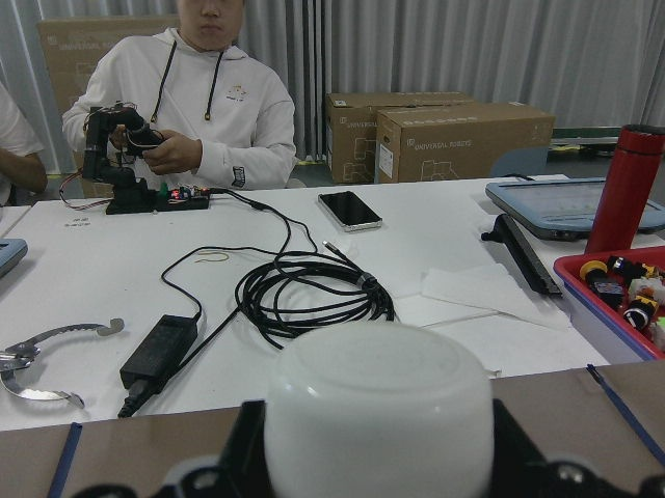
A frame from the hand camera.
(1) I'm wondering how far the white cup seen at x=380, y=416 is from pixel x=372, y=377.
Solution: Going straight from pixel x=372, y=377 to the white cup seen at x=380, y=416 covers 1.2 cm.
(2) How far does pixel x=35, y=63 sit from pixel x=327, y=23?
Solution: In the real scene, pixel x=327, y=23 and pixel x=35, y=63 are separated by 173.5 cm, point to point.
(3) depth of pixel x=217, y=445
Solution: From the viewpoint of this photo, pixel x=217, y=445 is 39.7 cm away.
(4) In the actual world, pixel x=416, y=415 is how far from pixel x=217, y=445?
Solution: As the crow flies, pixel x=416, y=415 to pixel x=217, y=445 is 33.8 cm.
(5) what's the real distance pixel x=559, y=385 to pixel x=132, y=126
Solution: The 3D distance between pixel x=559, y=385 and pixel x=132, y=126 comes to 93.3 cm.
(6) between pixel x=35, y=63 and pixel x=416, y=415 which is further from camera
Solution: Of pixel x=35, y=63 and pixel x=416, y=415, the one with the larger depth is pixel x=35, y=63.
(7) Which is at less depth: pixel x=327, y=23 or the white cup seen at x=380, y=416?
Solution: Of pixel x=327, y=23 and the white cup seen at x=380, y=416, nearest the camera position is the white cup seen at x=380, y=416.
